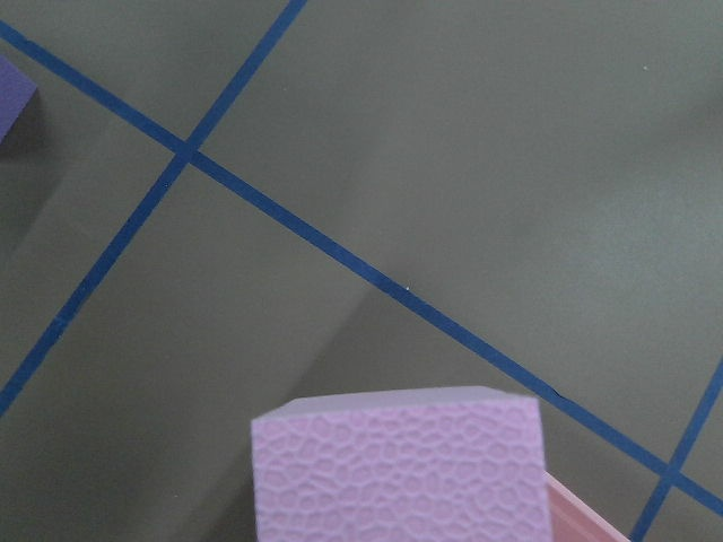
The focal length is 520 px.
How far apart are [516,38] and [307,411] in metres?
0.336

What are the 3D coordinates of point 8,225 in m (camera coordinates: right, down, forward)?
(-0.233, -0.032, 0.345)

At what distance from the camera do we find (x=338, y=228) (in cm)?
36.1

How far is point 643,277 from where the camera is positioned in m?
0.375

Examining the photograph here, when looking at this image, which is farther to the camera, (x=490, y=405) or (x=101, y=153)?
(x=101, y=153)

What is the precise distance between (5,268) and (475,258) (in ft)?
1.031

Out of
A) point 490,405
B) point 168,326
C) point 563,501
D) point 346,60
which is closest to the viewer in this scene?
point 490,405

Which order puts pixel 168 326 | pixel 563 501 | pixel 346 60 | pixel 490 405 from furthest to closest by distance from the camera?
pixel 346 60 → pixel 168 326 → pixel 563 501 → pixel 490 405

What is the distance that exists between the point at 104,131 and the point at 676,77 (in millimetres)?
413

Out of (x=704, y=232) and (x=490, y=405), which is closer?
(x=490, y=405)

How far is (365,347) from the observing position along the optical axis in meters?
0.356

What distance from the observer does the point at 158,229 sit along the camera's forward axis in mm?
352

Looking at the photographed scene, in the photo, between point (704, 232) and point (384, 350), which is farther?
point (704, 232)

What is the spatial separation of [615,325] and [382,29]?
268 mm

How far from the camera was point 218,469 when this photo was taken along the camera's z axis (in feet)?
1.123

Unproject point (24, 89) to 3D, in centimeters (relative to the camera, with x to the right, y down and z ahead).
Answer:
(-22.3, -12.2, 34.5)

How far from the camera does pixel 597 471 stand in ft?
1.185

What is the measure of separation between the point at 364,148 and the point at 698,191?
0.811 feet

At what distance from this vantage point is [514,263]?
0.368 metres

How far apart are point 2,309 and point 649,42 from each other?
1.614 ft

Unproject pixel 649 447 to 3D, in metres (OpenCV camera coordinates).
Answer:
(0.201, 0.122, 0.365)

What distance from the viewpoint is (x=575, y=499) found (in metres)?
0.261

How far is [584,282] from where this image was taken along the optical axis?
371 mm
